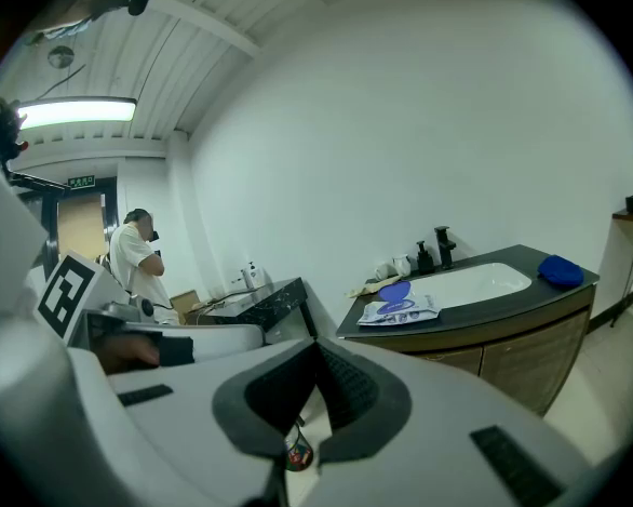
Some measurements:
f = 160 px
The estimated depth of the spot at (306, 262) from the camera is 100.1 centimetres.
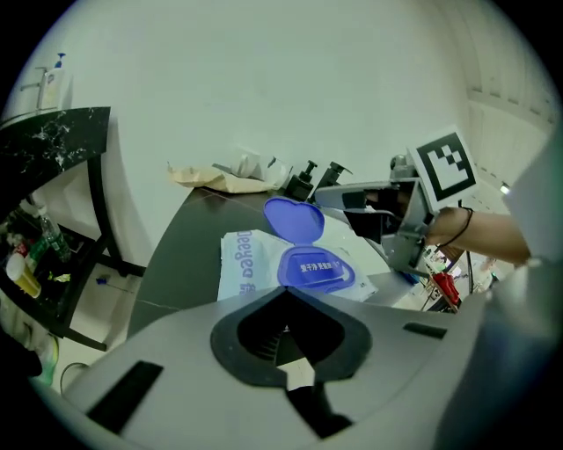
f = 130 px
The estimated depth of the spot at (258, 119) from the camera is 33.2 centimetres.
